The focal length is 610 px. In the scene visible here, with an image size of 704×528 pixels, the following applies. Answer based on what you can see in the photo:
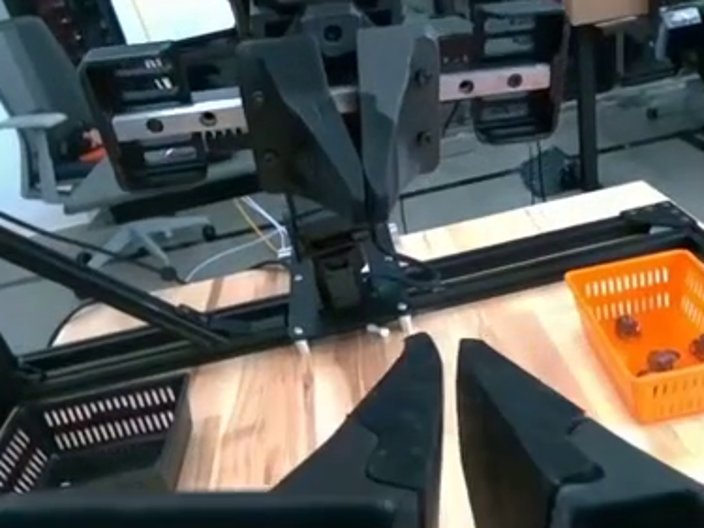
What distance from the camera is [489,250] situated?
0.679m

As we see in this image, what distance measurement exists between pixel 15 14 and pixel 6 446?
3.328 m

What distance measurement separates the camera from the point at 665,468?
6.1 cm

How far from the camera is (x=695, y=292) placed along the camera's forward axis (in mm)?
509

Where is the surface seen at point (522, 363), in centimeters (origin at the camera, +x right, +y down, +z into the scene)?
(15.3, 8.8, 53.1)

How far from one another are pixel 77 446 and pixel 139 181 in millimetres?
393

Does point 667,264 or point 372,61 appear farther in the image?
point 667,264

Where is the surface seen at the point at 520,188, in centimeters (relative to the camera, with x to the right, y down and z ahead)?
(80.4, -35.6, 282.4)

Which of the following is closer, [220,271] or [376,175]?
[376,175]

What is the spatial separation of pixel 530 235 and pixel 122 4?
8.838 feet

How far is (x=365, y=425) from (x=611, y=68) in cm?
386.8

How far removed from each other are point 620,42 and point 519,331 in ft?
11.199

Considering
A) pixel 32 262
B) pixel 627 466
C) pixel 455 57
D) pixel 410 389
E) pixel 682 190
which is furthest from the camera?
pixel 682 190

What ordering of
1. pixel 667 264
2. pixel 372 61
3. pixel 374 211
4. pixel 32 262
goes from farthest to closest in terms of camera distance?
1. pixel 32 262
2. pixel 667 264
3. pixel 372 61
4. pixel 374 211

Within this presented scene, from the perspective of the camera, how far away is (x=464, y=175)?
122.38 inches

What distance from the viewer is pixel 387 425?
0.070 metres

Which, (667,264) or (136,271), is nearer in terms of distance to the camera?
(667,264)

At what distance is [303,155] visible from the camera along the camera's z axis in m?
0.220

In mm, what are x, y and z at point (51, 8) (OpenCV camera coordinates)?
(-1547, -1322, 3228)

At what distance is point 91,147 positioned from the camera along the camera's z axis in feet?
9.002

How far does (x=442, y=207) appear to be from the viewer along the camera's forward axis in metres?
2.824

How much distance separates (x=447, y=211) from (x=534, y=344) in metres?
2.261

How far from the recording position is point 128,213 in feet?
3.360
